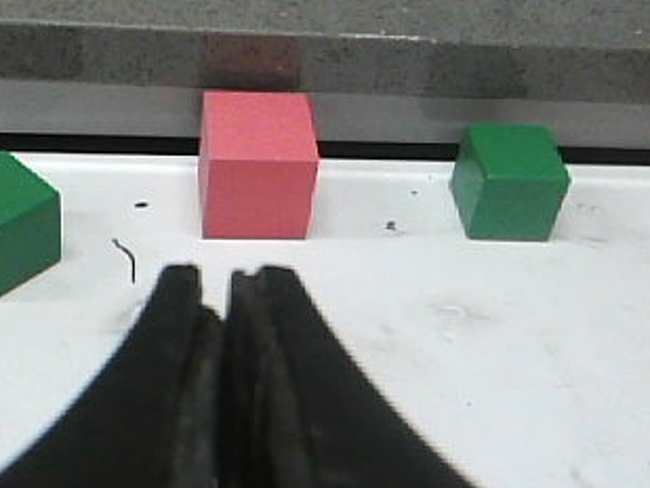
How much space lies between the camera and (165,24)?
56.1 cm

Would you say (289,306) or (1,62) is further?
(1,62)

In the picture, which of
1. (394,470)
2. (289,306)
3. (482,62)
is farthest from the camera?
(482,62)

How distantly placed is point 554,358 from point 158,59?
26.6 cm

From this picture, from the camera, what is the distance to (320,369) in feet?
0.322

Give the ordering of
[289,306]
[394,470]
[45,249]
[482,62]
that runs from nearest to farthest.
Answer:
[394,470] → [289,306] → [45,249] → [482,62]

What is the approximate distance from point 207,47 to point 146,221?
0.345 ft

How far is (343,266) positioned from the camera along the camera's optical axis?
0.581 m

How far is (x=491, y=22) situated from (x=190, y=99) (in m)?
0.184

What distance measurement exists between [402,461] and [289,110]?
1.647 feet

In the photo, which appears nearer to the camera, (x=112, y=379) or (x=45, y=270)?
(x=112, y=379)

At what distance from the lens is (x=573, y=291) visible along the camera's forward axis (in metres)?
0.592

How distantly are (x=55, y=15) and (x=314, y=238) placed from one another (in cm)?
19.2

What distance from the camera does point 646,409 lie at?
21.31 inches

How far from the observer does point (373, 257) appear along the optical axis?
23.17 inches

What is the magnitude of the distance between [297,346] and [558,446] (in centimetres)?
43.7

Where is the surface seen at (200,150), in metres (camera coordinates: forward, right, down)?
(0.593, -0.072, -0.054)

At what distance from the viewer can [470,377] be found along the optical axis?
1.766 ft

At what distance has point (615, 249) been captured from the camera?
2.040 feet

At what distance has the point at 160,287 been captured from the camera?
11.9cm

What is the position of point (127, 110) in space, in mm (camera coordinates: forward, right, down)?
(604, -118, -79)

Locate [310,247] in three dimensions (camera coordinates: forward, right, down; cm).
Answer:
(58.8, -0.8, 0.2)
